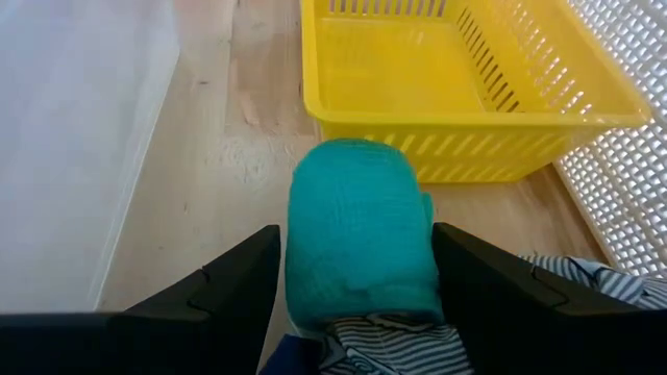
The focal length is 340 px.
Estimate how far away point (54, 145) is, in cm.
15.2
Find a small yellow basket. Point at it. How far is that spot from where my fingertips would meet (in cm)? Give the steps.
Where the fingertips would meet: at (363, 245), depth ≈ 10.9 cm
Small yellow basket: at (438, 72), depth ≈ 20.2 cm
Forward = object depth - fingertip depth = 20.2 - 10.9 = 9.3 cm
Right of the fingertips ≈ 5.4 cm
Down from the fingertips ≈ -8.7 cm
Distance = √(forward² + right² + down²) = √(9.3² + 5.4² + (-8.7)²) = 13.8 cm
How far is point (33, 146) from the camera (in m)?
0.150
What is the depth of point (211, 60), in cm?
19.2
